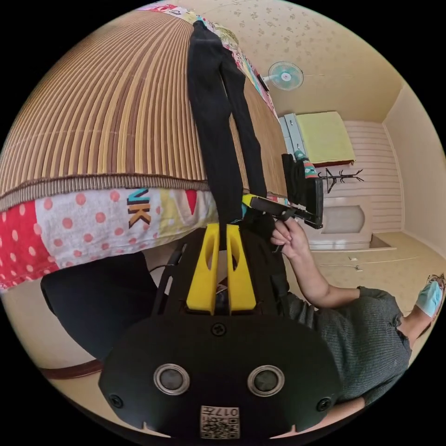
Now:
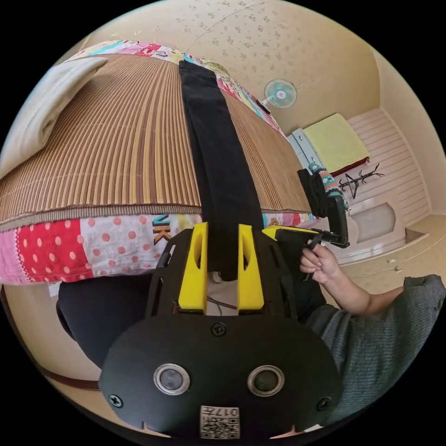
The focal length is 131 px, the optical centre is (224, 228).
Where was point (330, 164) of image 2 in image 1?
[313, 155]
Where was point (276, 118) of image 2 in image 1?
[273, 97]
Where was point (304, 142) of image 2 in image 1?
[293, 127]
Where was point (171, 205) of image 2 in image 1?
[153, 176]
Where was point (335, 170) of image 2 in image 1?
[316, 162]
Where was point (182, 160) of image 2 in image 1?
[172, 120]
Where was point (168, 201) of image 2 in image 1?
[149, 171]
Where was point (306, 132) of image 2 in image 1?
[298, 119]
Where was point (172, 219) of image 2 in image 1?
[152, 195]
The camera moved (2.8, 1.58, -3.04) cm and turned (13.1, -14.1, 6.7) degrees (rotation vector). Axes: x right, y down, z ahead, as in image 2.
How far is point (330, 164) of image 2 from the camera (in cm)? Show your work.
Same point in image 1: (313, 155)
Lens distortion: too large to triangulate
Estimated depth ~ 164.2 cm
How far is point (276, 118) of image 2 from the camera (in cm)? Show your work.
Same point in image 1: (273, 97)
Lens distortion: too large to triangulate
Estimated depth ~ 161.1 cm
